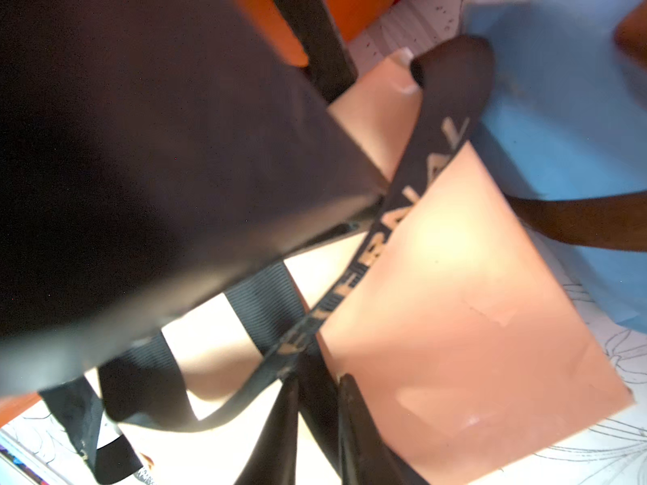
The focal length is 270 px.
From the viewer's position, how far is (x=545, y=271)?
0.085 metres

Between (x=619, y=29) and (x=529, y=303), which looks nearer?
(x=619, y=29)

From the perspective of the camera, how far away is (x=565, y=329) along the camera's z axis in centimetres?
8.6

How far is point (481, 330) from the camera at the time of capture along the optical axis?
0.089m

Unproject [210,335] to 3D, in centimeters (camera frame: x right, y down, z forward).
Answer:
(-4.1, 3.2, 9.9)

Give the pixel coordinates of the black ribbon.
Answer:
[409,201]

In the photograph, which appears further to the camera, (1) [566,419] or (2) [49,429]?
(2) [49,429]

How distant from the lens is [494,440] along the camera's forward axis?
93mm

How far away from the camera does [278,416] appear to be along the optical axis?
0.075m

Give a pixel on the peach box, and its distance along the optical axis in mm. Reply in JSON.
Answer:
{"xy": [461, 315], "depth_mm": 89}

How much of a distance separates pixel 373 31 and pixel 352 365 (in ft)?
0.506

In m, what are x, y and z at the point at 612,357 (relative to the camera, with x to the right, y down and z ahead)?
(0.146, 0.054, 0.143)

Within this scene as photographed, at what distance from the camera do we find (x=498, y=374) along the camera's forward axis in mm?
90

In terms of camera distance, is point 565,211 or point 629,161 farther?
point 565,211

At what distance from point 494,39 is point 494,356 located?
8.9cm

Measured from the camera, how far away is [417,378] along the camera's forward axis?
0.306 ft

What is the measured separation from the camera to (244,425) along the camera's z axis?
4.17 inches

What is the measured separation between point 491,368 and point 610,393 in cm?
3.5

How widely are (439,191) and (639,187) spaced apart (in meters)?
0.049
